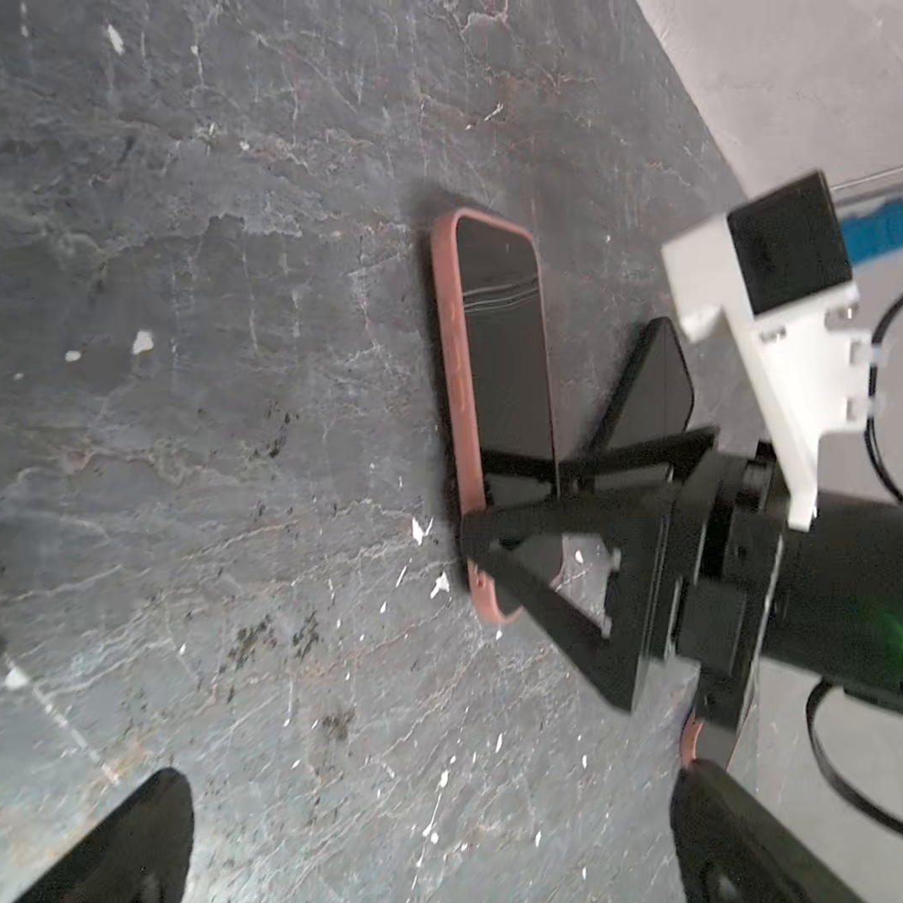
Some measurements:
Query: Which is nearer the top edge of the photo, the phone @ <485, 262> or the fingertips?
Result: The phone @ <485, 262>.
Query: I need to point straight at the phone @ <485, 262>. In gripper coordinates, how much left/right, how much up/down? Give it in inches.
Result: Right 0.8 in, then up 2.3 in.
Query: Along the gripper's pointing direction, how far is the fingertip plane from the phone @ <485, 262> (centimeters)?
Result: 18.2 cm.
